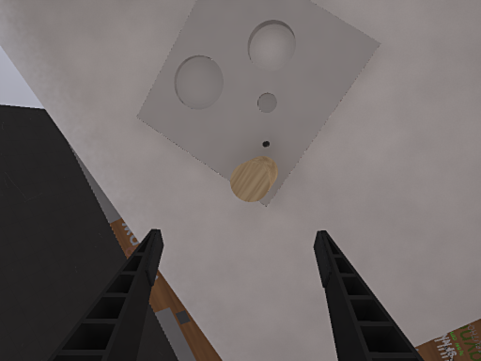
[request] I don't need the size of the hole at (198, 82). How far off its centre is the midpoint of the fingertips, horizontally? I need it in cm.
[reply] 11.1
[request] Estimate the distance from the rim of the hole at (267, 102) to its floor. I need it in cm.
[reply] 0.4
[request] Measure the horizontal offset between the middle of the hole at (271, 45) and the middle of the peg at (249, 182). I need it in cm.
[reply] 10.3
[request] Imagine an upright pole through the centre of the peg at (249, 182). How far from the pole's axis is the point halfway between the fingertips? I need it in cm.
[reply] 1.7
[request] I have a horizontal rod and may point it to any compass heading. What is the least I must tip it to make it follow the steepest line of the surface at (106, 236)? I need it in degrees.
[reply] 90
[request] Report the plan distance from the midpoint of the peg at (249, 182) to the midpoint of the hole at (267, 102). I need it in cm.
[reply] 5.8
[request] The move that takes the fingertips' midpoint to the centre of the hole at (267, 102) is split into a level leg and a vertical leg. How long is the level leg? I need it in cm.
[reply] 7.3
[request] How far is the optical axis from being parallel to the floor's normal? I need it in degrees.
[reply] 15
